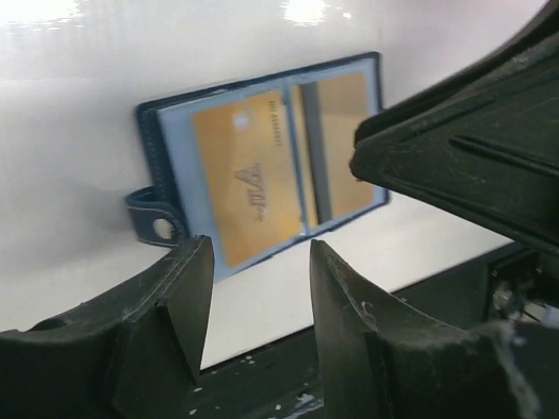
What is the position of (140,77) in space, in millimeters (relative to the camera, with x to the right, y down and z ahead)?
(-63, -60, 186)

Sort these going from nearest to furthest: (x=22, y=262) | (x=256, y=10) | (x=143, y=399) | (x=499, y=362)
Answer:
(x=499, y=362), (x=143, y=399), (x=22, y=262), (x=256, y=10)

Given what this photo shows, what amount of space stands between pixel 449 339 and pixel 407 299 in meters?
0.323

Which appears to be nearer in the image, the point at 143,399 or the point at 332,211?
the point at 143,399

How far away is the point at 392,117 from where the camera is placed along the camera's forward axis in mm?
183

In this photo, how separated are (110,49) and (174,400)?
0.147 m

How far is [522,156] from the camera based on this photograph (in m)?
0.137

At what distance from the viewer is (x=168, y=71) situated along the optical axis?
0.193 m

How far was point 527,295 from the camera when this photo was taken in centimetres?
44.8

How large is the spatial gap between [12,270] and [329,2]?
0.691 ft

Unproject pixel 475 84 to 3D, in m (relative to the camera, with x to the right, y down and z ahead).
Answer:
(0.065, -0.042, 0.138)

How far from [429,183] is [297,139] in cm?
10.0

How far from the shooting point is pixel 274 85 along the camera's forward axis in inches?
8.59

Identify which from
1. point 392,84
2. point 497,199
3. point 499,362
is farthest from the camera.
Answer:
point 392,84

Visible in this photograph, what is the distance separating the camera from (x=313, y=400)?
30.8 centimetres

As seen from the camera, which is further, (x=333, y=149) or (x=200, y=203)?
(x=333, y=149)

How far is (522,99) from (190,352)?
127 millimetres

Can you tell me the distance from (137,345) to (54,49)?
146mm

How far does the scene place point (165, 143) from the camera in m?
0.194

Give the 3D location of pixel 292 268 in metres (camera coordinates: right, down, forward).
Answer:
(0.008, 0.037, 0.267)

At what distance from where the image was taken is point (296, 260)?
0.267m

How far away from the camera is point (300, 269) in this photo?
0.271m
